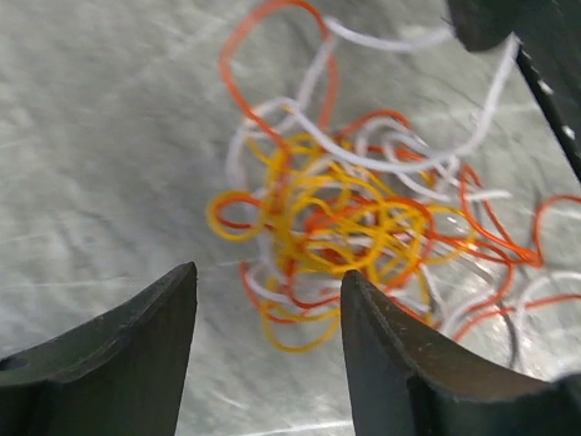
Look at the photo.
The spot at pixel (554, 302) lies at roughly 0.204 m from the camera.
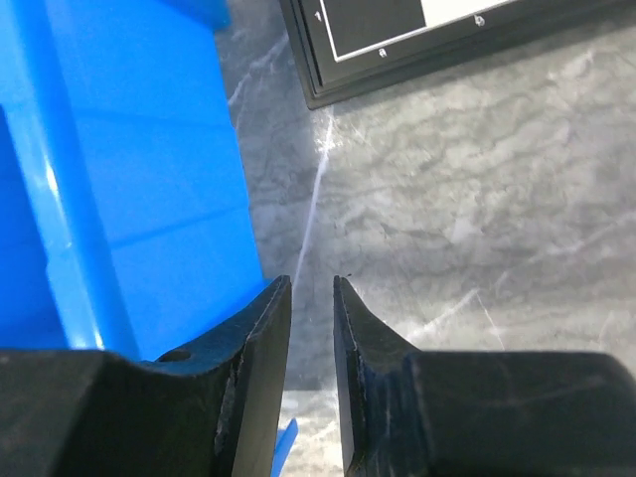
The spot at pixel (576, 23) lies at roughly 0.137 m from the camera.
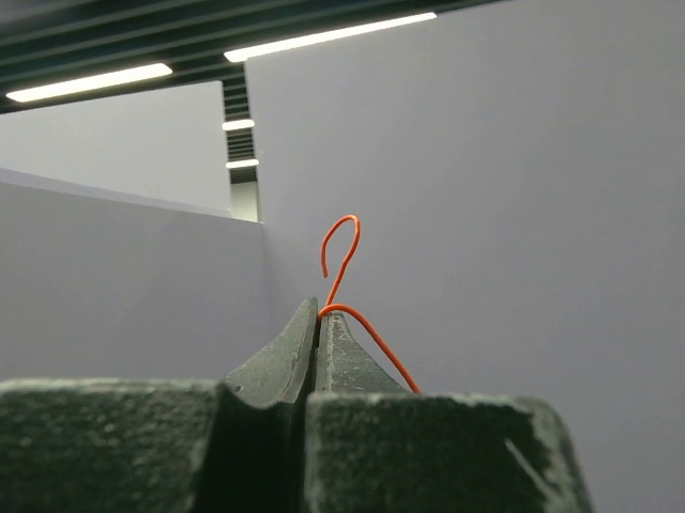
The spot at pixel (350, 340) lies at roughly 0.104 m from the camera.
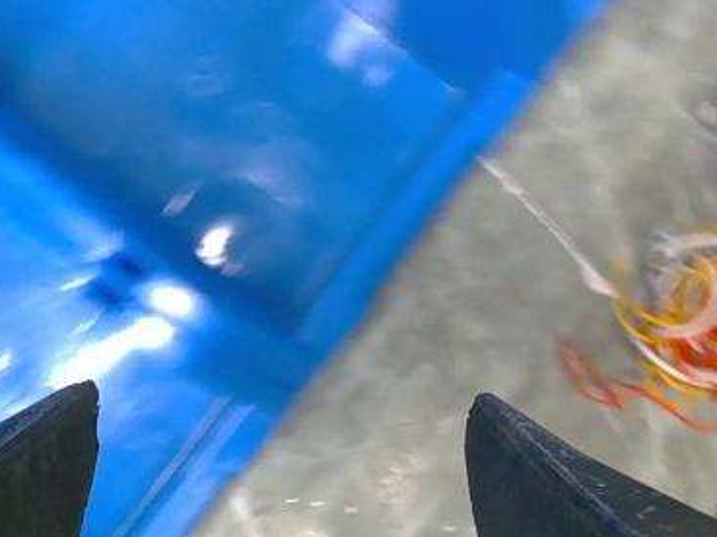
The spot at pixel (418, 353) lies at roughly 0.336 m from the camera.
